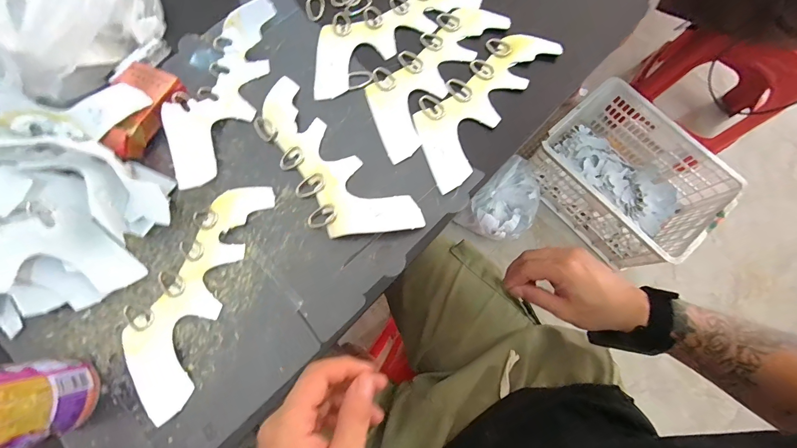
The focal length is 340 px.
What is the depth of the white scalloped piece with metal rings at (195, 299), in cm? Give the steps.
Opposite edges: (260, 186), (155, 427)
True size ≈ 24.8 cm
Apparent size = √((260 - 155)² + (427 - 186)²) = 263 px
Depth = focal length · true size / apparent size = 340 · 24.8 / 263 = 32.1 cm
